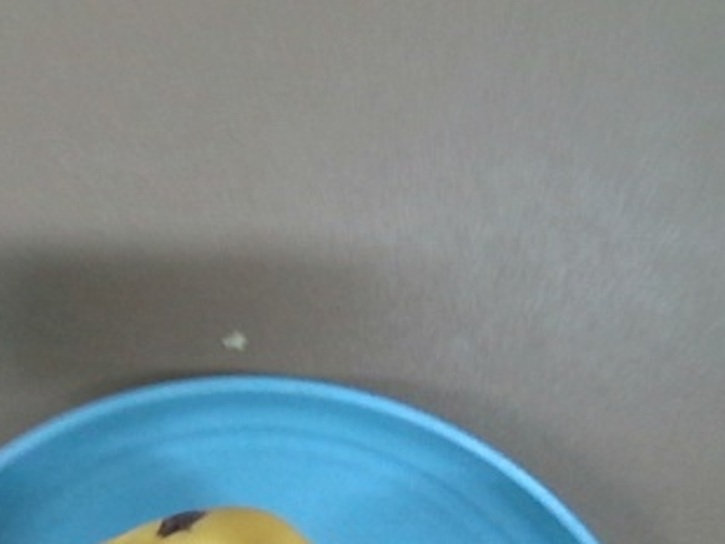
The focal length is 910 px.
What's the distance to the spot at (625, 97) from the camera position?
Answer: ~8.8 in.
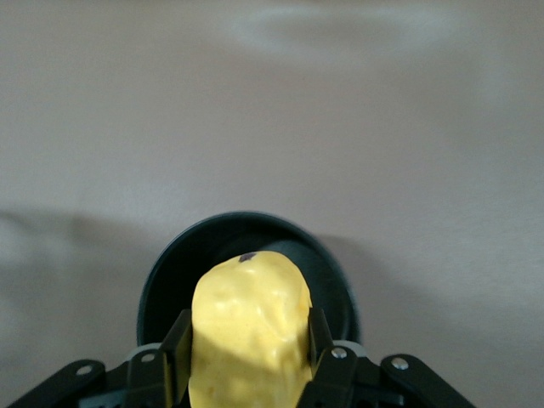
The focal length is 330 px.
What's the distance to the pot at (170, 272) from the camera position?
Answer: ~10.7 in.
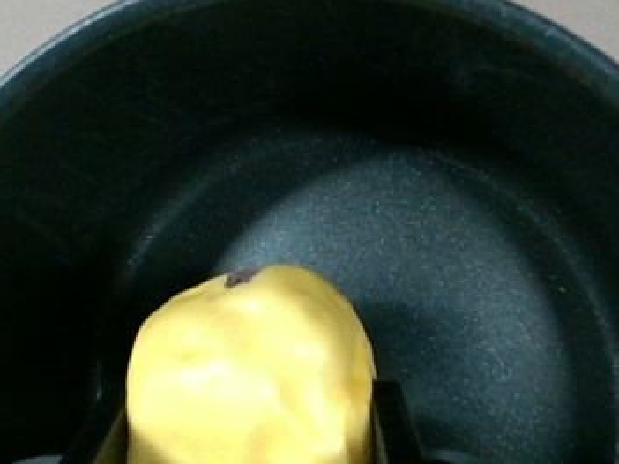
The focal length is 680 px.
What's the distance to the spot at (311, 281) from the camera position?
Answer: ~6.1 in.
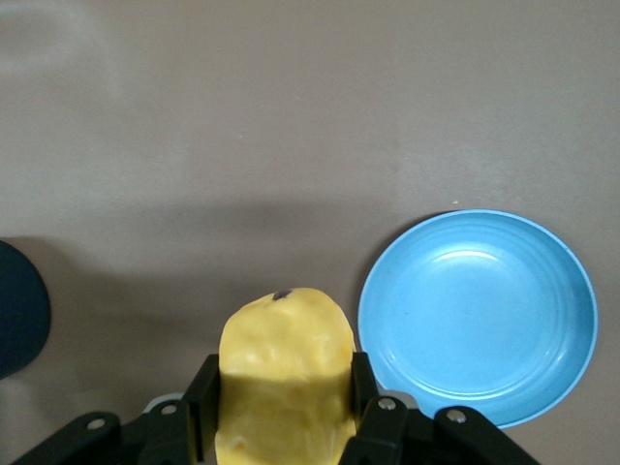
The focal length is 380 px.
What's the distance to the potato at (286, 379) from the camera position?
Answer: ~5.1 in.
